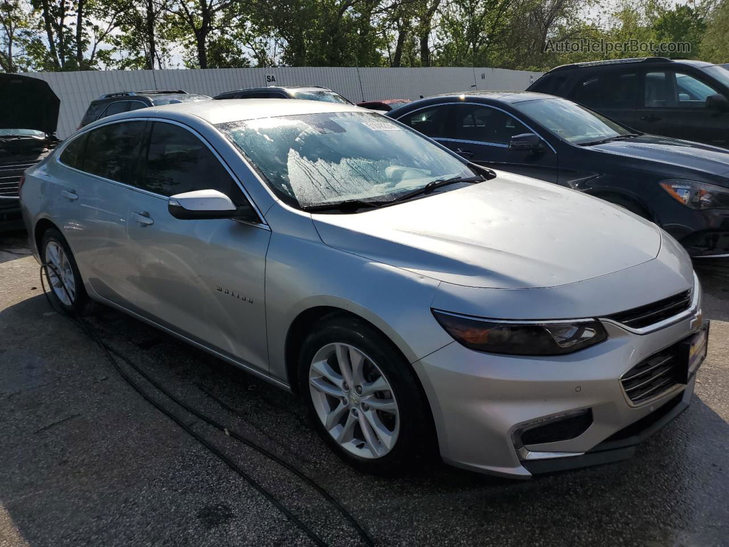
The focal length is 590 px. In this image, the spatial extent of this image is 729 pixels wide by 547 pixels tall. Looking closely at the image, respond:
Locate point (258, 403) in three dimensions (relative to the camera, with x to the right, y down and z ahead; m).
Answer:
(-0.58, 0.71, 3.20)

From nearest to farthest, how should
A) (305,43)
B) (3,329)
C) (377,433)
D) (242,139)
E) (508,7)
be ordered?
1. (377,433)
2. (242,139)
3. (3,329)
4. (305,43)
5. (508,7)

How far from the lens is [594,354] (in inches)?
80.4

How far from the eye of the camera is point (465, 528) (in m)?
2.22

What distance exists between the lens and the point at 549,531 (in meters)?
2.19

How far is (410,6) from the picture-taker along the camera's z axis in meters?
32.1

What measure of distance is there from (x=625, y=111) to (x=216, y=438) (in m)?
6.69

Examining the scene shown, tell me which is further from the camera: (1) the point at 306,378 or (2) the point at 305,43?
(2) the point at 305,43

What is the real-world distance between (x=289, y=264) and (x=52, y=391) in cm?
188

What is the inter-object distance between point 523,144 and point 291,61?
27538 mm

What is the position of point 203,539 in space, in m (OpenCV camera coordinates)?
(-0.61, 1.01, 2.22)

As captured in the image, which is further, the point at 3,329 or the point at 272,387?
the point at 3,329

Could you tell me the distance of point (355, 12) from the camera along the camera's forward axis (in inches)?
1231

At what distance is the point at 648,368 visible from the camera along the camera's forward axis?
2170 millimetres

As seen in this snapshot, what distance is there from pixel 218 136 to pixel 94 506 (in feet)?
5.99

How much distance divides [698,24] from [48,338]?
2058 inches

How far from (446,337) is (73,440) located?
2.03 m

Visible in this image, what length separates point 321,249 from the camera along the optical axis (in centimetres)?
249

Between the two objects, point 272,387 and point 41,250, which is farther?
point 41,250

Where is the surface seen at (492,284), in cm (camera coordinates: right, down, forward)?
(47, 4, 214)

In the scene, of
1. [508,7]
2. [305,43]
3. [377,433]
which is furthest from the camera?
[508,7]

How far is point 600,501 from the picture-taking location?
233 cm

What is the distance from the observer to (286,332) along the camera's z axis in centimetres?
263
